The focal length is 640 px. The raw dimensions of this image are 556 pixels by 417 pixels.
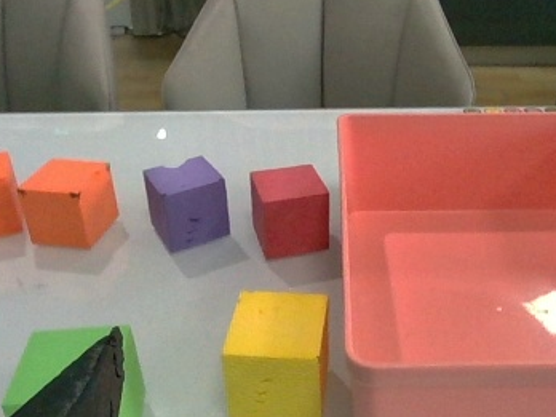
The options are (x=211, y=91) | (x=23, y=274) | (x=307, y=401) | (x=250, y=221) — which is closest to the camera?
(x=307, y=401)

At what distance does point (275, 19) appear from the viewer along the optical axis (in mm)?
1042

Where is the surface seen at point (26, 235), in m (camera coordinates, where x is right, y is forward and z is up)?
(-0.242, 0.624, -0.026)

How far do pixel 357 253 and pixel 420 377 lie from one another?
10.38 inches

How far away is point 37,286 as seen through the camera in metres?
0.555

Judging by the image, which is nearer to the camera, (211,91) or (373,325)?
(373,325)

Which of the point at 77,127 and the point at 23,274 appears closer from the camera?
the point at 23,274

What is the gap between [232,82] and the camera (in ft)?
3.420

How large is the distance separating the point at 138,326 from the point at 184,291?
0.052 meters

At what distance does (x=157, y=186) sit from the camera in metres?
0.569

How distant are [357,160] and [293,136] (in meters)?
0.202

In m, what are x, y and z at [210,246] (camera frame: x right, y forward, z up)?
(-0.063, 0.598, -0.036)

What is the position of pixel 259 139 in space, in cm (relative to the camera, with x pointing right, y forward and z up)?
(-2.2, 79.8, 8.6)

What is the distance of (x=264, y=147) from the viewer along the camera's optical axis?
0.774 m

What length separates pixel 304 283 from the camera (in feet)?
1.789

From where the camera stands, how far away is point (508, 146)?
59.0 centimetres

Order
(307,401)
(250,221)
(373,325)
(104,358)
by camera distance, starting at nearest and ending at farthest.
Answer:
(104,358)
(307,401)
(373,325)
(250,221)

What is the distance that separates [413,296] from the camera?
1.707 feet

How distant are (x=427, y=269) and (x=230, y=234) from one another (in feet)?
0.620

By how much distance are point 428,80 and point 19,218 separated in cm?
64.3

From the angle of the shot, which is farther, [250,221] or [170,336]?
[250,221]

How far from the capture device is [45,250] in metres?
0.602

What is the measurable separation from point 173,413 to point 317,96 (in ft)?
2.437
